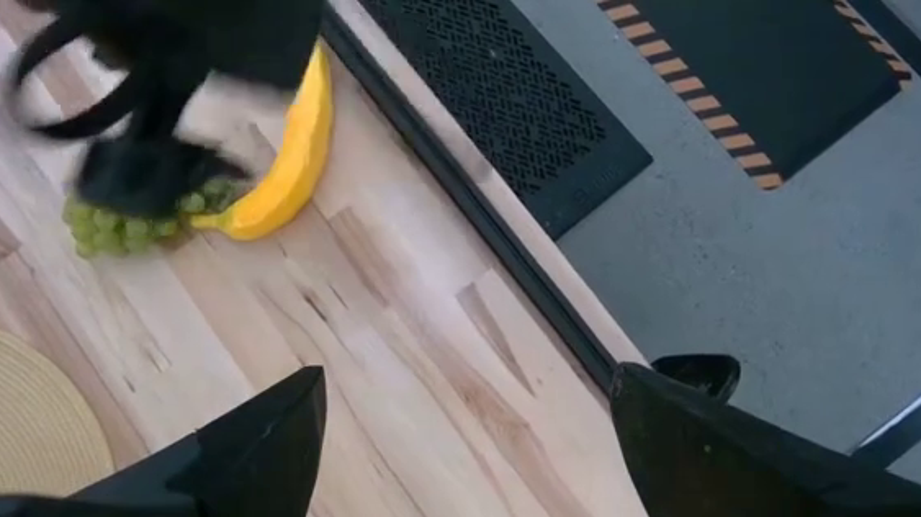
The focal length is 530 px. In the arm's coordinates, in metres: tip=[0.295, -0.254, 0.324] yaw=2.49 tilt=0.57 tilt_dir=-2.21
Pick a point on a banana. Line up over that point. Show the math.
Banana: pixel (292, 156)
Spot straight below the gripper: (433, 404)
Error right in the picture ≈ -0.115 m
Error up in the picture ≈ 0.198 m
Picture right, in the arm's axes = (cos(yaw), sin(yaw)) = (cos(2.49), sin(2.49)) = (-0.795, 0.606)
Picture up, in the arm's axes = (-sin(yaw), cos(yaw)) = (-0.606, -0.795)
Move = error right × picture right + error up × picture up = -0.115 × (-0.795, 0.606) + 0.198 × (-0.606, -0.795) = (-0.029, -0.227) m
Target = tip + move = (0.295, -0.254) + (-0.029, -0.227) = (0.266, -0.481) m
Distance to move = √((-0.029)² + (-0.227)²) = 0.229 m
Lined up already (within 0.02 m)? 0.229 ≥ 0.02, so no
